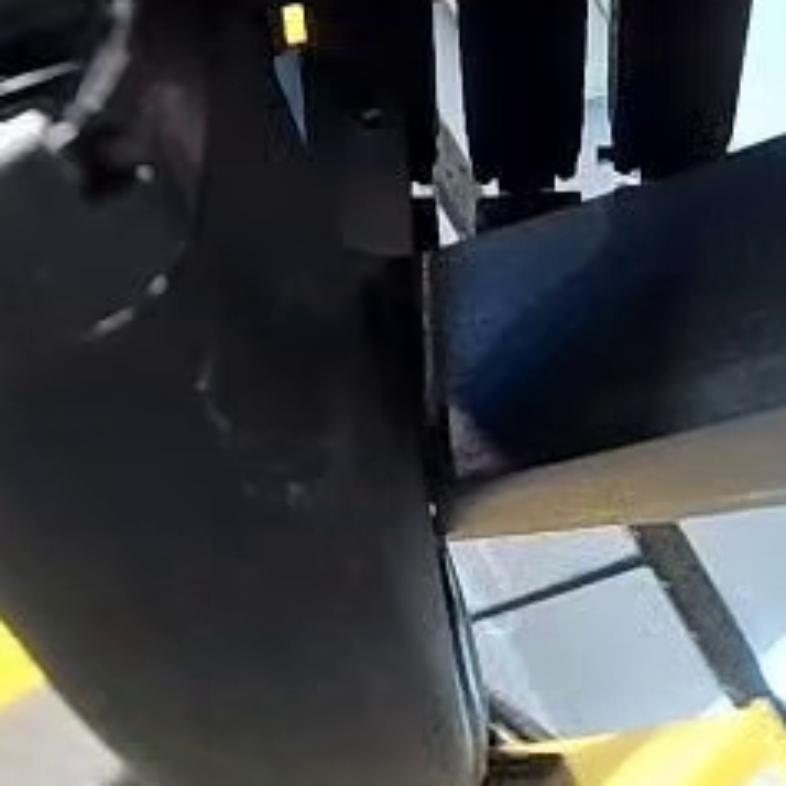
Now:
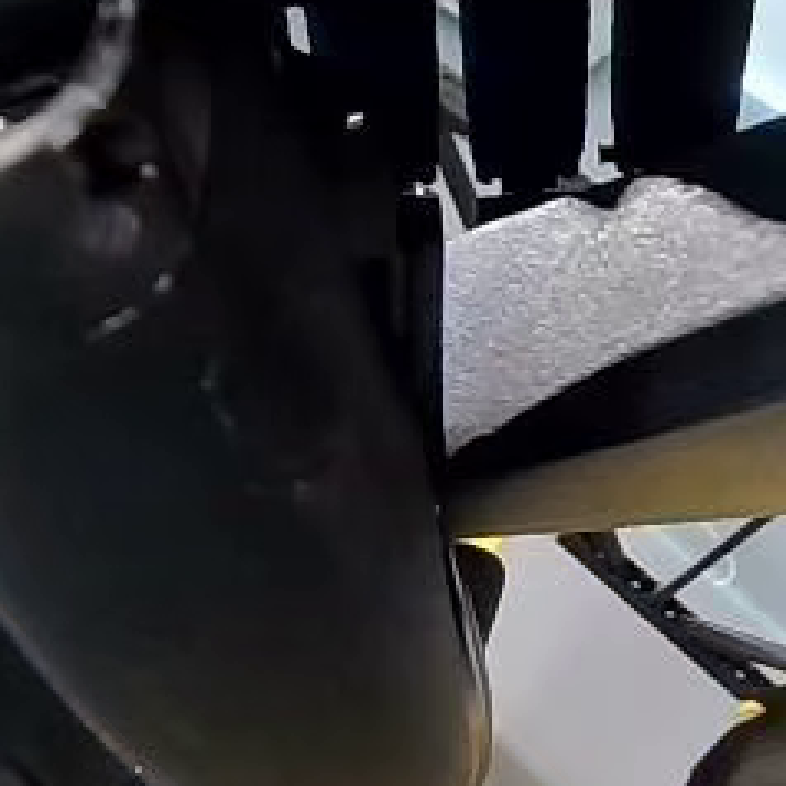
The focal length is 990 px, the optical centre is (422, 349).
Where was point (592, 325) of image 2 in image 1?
moved
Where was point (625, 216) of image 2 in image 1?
moved
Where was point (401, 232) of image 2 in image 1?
on the gripper
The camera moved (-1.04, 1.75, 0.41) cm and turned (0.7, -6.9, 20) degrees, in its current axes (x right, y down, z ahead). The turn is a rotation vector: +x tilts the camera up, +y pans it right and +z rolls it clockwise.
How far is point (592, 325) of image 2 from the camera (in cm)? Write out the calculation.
Match in image 1: it moved, so can't triangulate
Depth ~ 8.9 cm
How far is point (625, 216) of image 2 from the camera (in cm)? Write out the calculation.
Match in image 1: it moved, so can't triangulate
Depth ~ 9.2 cm
